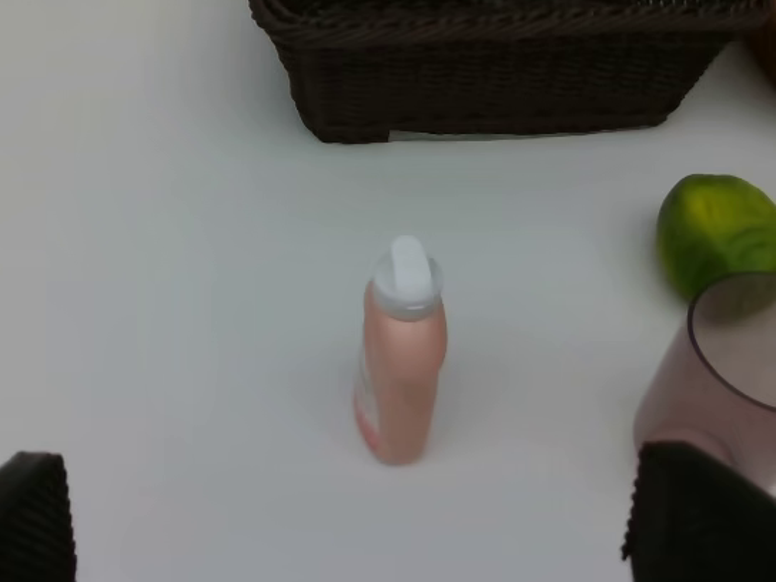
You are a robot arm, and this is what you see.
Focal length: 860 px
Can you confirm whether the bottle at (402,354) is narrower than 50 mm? yes
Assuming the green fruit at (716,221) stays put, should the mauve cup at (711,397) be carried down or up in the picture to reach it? up
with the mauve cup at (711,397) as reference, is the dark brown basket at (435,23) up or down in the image up
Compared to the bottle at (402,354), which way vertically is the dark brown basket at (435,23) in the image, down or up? up
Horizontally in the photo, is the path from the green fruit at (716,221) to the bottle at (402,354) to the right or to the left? left
